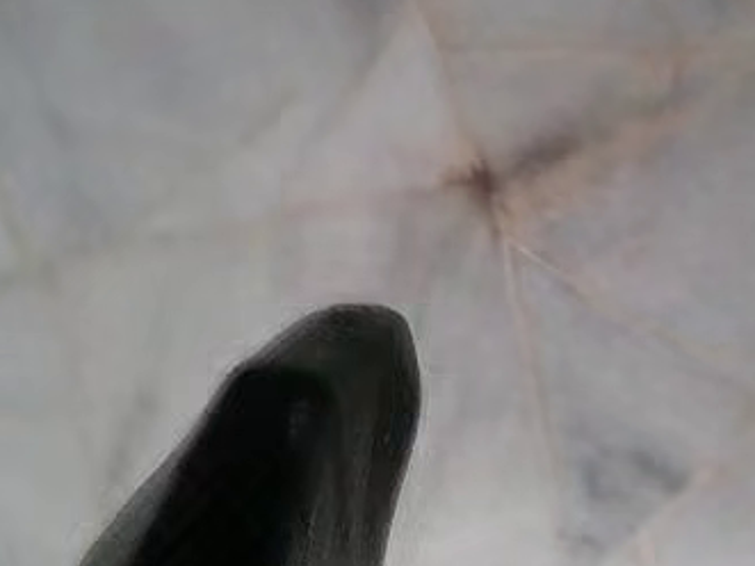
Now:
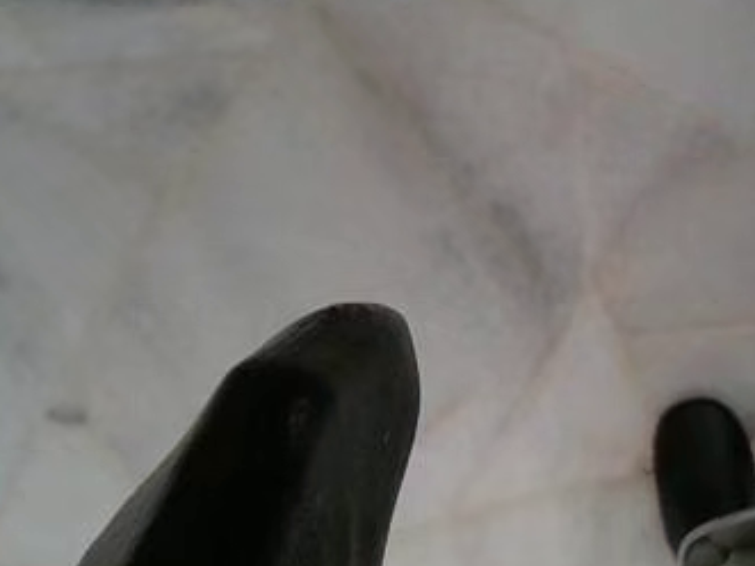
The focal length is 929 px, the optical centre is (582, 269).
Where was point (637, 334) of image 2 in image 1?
[454, 50]
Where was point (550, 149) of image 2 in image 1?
out of view
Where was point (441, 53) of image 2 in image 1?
out of view
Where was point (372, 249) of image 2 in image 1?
out of view
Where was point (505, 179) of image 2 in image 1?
out of view
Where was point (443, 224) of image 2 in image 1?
out of view
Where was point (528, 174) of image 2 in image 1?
out of view
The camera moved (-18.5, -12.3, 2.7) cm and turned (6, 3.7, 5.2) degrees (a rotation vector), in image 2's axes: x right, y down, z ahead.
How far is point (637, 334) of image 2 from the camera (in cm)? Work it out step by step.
In image 1: (454, 50)
Lens distortion: small
With the camera's turn undone = (454, 50) rotated by (-6, -3.7, -5.2) degrees = (380, 164)
Parallax in x = 380 − 637 = -257 px
Pixels from centre = 380 − 582 = -202 px
Depth = (focal length × move right − pixels from centre × move ahead) / parallax = (929 × (-18.5) − (-202) × 2.7) / (-257) = (-17186.5 − (-545.4)) / (-257) = -16641.1 / (-257) = 64.8 cm
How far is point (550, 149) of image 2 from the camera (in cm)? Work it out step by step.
In image 1: out of view, so can't triangulate
Depth ≈ 66.1 cm
